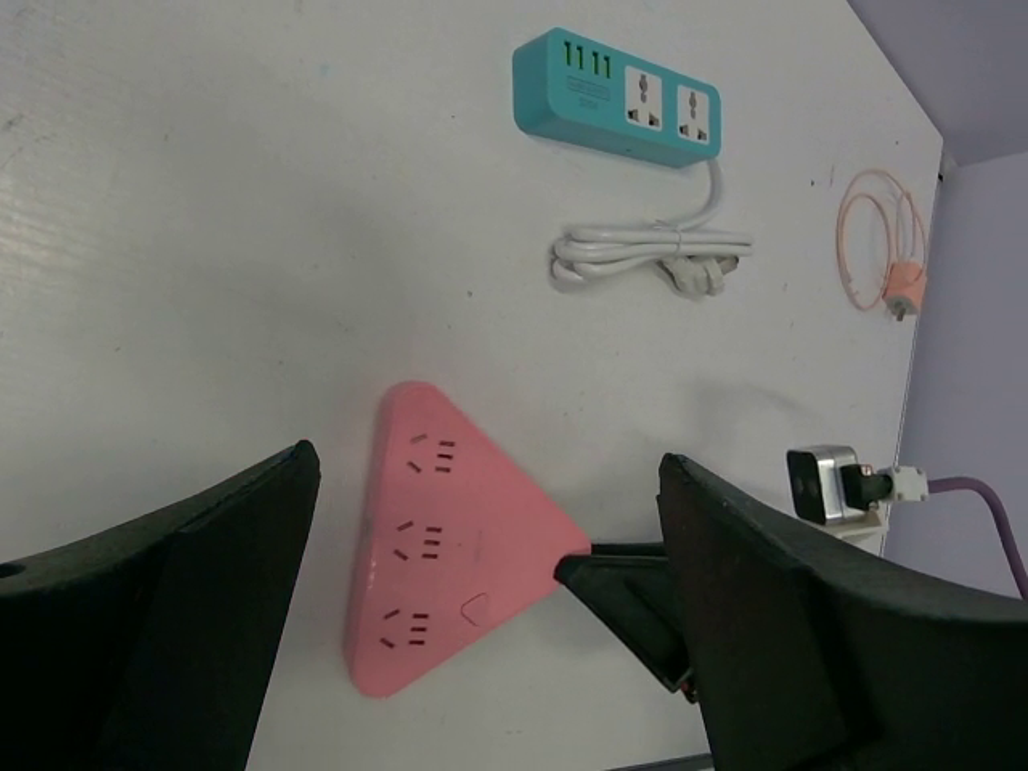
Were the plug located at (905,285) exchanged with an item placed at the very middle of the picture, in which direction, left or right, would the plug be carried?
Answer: left
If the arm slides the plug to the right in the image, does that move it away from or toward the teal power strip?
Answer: away from
